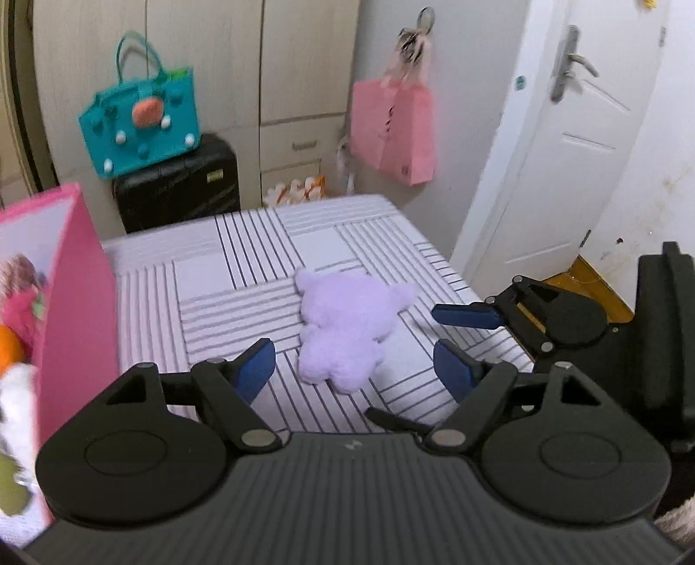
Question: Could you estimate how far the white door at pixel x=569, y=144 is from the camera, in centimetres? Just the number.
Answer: 76.9

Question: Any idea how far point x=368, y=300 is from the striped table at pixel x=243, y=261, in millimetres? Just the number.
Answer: 148

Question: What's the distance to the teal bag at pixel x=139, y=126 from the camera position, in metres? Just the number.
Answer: 0.589

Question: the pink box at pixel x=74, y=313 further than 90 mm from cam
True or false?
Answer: true

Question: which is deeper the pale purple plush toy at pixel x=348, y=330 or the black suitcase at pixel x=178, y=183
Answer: black suitcase

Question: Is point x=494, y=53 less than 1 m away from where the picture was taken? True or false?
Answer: true

